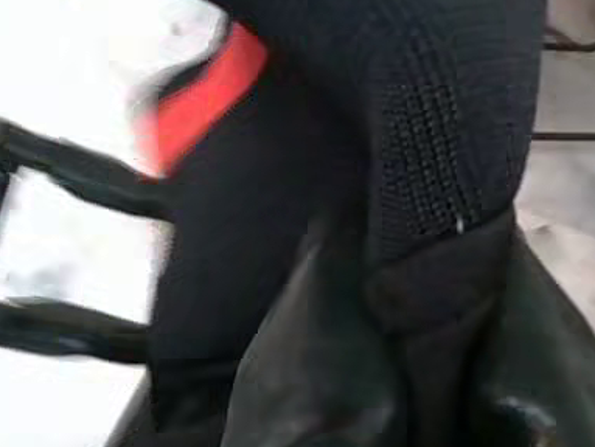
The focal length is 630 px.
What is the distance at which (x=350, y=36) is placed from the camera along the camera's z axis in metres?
0.062

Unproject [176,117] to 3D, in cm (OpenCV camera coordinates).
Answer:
(-2.5, -2.2, 13.6)

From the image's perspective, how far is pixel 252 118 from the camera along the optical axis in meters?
0.114

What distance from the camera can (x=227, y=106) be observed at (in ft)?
0.395

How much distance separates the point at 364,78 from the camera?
0.061 m

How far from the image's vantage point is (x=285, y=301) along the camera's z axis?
6.5cm

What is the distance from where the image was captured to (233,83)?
0.117 m

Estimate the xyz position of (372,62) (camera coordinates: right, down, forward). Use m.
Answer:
(0.007, -0.015, 0.060)

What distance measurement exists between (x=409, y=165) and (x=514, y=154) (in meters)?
0.011

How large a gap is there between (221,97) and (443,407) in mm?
81

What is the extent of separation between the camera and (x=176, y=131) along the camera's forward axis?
13.6 cm

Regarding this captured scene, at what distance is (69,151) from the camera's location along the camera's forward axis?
23.4cm

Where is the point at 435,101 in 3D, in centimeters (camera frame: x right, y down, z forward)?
(1.3, -1.1, 5.7)

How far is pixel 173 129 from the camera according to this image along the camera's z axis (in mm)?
137

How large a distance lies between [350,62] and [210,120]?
0.068m
